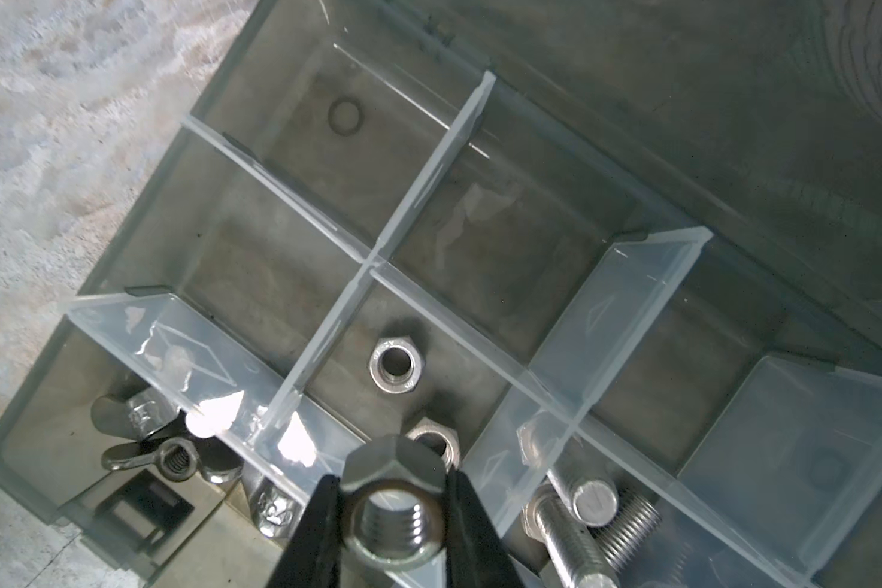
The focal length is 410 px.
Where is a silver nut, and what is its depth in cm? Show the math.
Position in the image: (396, 357)
Edges: (370, 357), (421, 371)
Size in the image = √((421 - 370)² + (371 - 357)²) = 53 px
Actual size ≈ 2.2 cm
Depth = focal length · actual size / size in the image = 410 · 2.2 / 53 = 17.0 cm
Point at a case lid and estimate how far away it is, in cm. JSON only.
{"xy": [735, 43], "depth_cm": 16.5}
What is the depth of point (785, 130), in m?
0.16
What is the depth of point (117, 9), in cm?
18.4
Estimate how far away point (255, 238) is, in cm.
17.8
